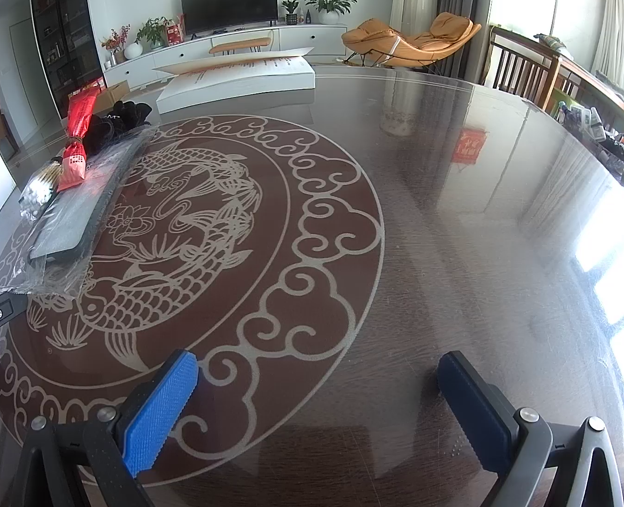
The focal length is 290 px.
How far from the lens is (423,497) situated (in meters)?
0.074

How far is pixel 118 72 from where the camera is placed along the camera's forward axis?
1.933m

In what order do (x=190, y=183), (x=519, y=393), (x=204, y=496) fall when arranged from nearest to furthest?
(x=204, y=496)
(x=519, y=393)
(x=190, y=183)

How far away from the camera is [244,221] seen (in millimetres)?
169

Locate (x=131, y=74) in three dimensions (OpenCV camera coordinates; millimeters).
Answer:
(-1803, -1827, 2000)

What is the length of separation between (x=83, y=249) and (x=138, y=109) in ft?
0.679

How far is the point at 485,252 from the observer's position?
15.3 centimetres

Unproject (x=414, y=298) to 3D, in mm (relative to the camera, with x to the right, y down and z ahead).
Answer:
(51, 22, 134)

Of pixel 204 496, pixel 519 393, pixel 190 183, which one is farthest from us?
pixel 190 183

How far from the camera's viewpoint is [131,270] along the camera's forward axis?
0.146m

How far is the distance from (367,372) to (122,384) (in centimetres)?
11.5

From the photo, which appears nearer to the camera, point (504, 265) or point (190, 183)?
point (504, 265)

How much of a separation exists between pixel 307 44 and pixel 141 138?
2.620 metres

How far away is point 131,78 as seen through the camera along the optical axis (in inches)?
80.03

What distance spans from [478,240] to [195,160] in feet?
0.730

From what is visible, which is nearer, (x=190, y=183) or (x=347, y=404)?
(x=347, y=404)

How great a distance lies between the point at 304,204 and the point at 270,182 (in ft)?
0.115

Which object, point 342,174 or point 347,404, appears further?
point 342,174

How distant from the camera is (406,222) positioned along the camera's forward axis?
0.549ft

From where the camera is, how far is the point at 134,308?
0.130 metres

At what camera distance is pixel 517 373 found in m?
0.104

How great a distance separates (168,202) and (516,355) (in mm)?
236

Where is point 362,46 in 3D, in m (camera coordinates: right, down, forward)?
(0.326, -1.379, 1.501)
